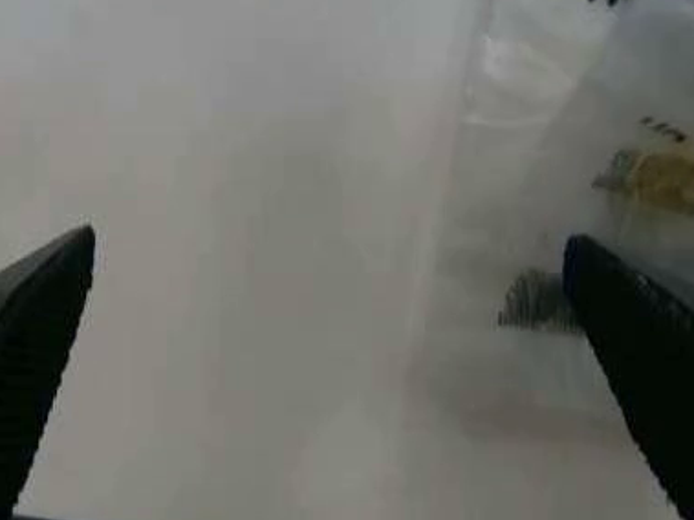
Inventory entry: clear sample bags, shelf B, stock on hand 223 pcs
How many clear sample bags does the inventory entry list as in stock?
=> 223 pcs
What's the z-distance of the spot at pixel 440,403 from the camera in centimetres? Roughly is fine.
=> ~53 cm
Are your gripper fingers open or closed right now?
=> Open
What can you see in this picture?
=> A blurry view of a pale, whitish surface between two dark gripper fingers, with a clear plastic-like sheet or bag and some dark and yellowish-brown bits on the right.
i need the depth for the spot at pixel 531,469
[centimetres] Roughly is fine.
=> ~57 cm
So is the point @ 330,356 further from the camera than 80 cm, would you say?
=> No
